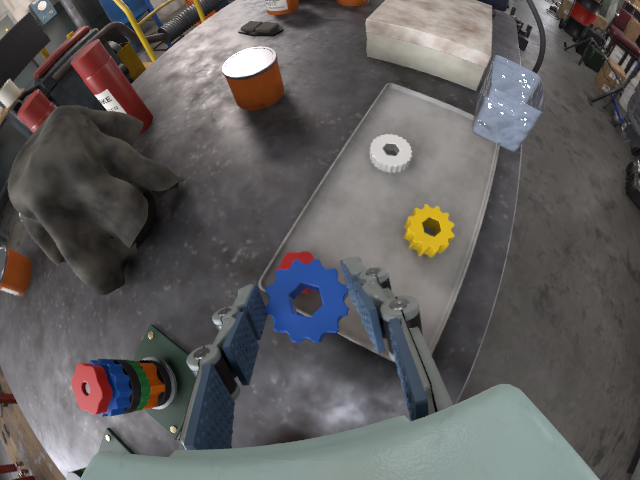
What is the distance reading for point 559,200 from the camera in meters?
1.281

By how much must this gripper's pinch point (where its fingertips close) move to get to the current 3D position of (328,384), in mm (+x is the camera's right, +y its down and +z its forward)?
(19, 120, 113)

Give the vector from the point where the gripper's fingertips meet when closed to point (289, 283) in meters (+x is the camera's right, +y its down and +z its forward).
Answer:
(-0.010, -0.008, 0.021)

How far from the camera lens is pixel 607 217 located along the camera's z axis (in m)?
1.200

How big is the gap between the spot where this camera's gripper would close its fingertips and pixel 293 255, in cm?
14.9

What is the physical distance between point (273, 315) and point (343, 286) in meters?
0.050

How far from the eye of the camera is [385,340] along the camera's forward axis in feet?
0.941

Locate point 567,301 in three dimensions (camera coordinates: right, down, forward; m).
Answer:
(1.330, 0.330, 1.076)

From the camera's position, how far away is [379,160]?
350 millimetres

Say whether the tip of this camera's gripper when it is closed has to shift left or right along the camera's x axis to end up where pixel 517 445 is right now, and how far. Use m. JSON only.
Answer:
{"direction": "right", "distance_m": 0.038}

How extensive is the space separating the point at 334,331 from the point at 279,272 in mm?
55

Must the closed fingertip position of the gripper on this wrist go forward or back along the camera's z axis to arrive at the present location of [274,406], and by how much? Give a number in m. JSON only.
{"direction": "forward", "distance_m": 0.108}

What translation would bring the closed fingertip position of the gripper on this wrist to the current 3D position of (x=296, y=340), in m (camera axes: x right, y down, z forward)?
(-0.005, 0.028, 0.007)

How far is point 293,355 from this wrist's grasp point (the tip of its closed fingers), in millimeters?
158

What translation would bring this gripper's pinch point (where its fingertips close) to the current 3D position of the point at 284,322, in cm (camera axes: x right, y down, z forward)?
(-1.3, 1.7, 1.2)

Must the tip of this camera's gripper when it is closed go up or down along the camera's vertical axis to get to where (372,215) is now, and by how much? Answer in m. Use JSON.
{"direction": "up", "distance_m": 0.067}

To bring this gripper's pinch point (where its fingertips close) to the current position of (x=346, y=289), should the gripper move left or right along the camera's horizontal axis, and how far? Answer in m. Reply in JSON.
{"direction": "right", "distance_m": 0.027}

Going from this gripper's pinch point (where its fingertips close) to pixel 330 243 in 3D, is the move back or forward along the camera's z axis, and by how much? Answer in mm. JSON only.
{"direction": "forward", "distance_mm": 167}

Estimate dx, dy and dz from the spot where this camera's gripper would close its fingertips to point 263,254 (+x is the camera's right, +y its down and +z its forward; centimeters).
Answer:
(-5.9, -1.9, 17.4)

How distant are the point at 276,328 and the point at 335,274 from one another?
0.175 feet
